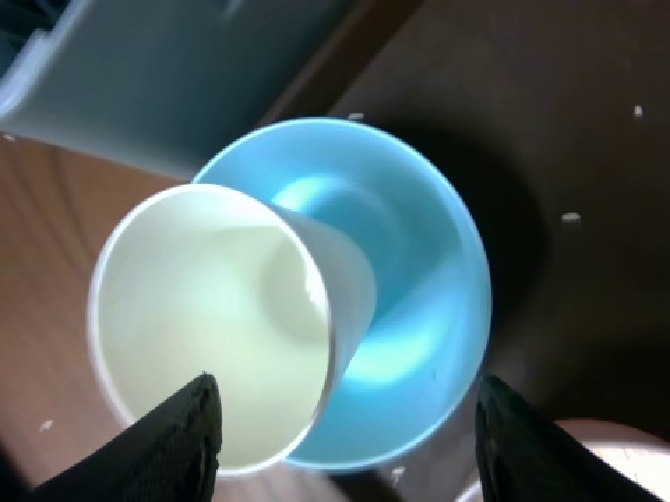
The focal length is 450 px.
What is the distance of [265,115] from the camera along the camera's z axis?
19.8 centimetres

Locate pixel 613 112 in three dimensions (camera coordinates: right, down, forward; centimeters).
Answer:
(10.4, -5.2, 16.5)

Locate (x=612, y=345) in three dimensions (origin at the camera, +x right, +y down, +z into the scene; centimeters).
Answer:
(10.5, 3.6, 16.8)

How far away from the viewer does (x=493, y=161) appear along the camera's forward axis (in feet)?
0.584

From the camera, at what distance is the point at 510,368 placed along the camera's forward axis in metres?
0.179

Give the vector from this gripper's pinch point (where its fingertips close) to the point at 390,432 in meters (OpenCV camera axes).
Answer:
(0.018, 0.029, 0.062)

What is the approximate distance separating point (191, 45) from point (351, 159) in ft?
0.216

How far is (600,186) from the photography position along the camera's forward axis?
167mm

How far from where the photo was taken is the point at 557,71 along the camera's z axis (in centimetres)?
17.0

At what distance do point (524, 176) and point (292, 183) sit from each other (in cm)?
9.2

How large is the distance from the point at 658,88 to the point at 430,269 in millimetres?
105

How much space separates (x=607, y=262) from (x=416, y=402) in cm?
8.9

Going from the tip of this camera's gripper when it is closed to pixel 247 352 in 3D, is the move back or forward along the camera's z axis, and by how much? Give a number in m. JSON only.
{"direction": "forward", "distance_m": 0.070}

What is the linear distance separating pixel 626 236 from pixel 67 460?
0.958 ft

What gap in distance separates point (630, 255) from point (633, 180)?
0.028 m

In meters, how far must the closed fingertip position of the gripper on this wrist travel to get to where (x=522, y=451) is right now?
0.038

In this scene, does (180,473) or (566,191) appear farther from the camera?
(566,191)

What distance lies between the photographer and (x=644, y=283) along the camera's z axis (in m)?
0.164

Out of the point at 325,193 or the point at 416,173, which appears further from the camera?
the point at 325,193

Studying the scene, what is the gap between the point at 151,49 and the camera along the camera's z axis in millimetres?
139

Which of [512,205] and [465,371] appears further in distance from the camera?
[512,205]

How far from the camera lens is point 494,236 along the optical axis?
179 millimetres

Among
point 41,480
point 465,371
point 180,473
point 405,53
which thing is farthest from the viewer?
point 41,480

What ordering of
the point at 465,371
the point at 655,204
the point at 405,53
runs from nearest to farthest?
the point at 465,371, the point at 655,204, the point at 405,53

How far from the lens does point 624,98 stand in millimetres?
164

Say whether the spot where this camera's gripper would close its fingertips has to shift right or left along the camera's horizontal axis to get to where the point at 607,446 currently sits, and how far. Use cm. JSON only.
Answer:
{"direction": "right", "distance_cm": 7.9}

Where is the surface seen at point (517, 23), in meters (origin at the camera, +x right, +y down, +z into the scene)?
(0.071, -0.089, 0.174)
